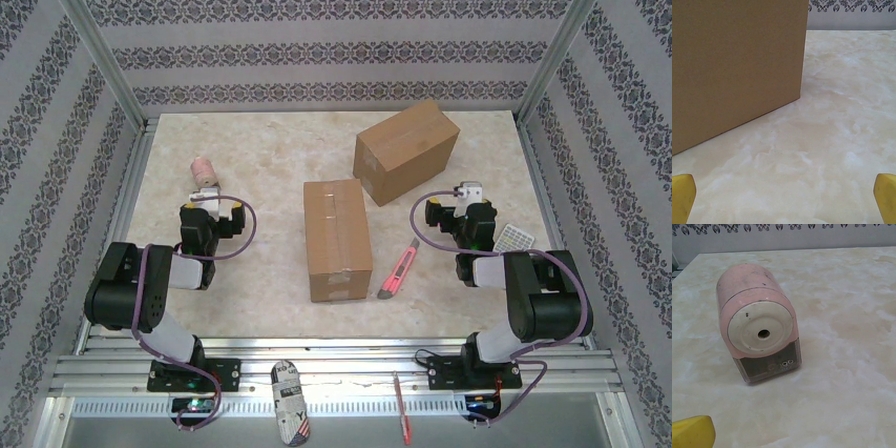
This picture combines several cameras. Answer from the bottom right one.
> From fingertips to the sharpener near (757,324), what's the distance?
0.083 meters
